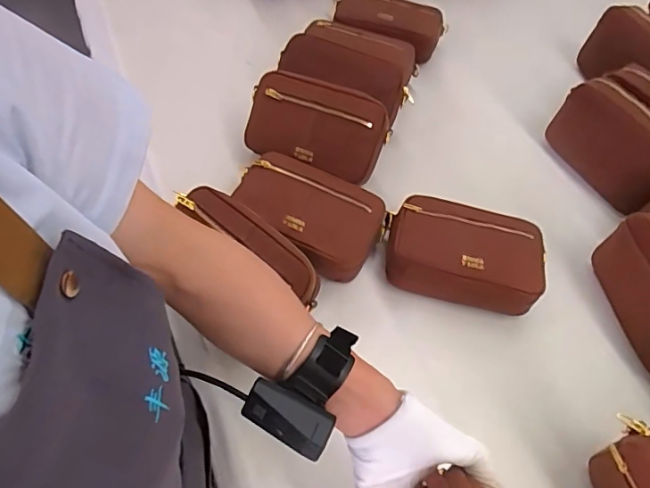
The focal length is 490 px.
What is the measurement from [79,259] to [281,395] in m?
0.200

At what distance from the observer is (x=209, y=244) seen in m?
0.385

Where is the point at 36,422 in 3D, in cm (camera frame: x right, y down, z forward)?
(-12.2, 7.6, 20.9)

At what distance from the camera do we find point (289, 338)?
396 mm

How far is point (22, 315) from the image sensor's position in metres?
0.210

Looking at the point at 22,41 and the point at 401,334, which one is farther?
the point at 401,334

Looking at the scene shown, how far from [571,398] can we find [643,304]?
0.482ft

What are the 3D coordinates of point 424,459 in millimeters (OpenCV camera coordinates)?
(84, 181, 413)

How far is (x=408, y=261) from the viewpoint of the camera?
2.006 ft

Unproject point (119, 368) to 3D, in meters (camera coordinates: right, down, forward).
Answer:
(-0.102, 0.062, 0.247)

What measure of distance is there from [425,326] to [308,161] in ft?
0.893

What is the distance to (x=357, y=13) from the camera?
87.4 centimetres

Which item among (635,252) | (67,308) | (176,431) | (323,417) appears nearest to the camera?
(67,308)

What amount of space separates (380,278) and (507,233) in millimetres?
173

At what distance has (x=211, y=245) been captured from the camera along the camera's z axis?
387 millimetres

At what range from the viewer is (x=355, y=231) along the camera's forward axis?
0.629 meters

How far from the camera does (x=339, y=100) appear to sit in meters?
0.676

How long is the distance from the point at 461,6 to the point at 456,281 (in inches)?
26.52

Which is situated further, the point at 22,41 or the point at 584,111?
the point at 584,111

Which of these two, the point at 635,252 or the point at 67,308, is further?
the point at 635,252

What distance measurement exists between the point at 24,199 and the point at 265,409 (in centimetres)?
23.0

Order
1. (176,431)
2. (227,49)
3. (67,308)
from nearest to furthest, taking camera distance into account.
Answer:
(67,308) → (176,431) → (227,49)

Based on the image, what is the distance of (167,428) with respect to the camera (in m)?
0.263
